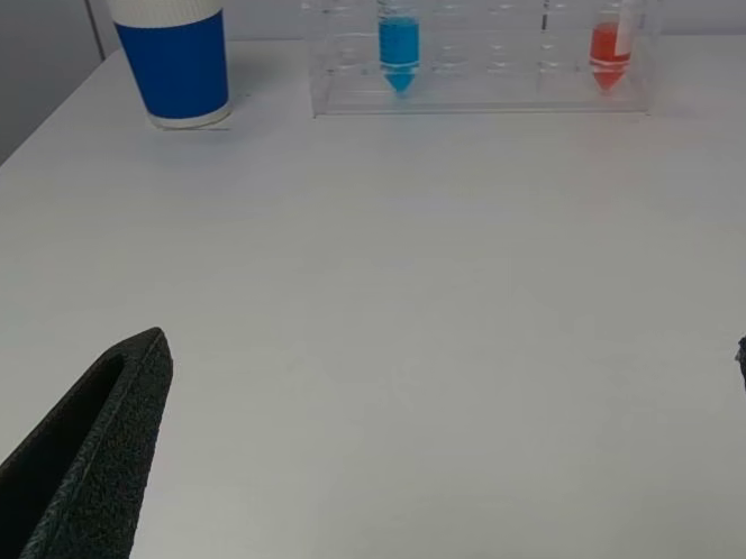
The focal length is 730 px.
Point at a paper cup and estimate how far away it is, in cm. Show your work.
Position in the image: (167, 11)
Edge pixels: (125, 51), (224, 44)
Span in the image = sqrt((224 - 125)**2 + (51 - 44)**2) = 99 px
True span ~ 6.3 cm
Distance from the camera = focal length * true span / span in the image = 730 * 6.3 / 99 = 46.5 cm
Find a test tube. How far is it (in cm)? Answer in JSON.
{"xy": [611, 45], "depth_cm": 52.2}
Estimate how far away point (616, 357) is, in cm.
31.3
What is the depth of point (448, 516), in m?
0.254
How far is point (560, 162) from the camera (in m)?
0.452
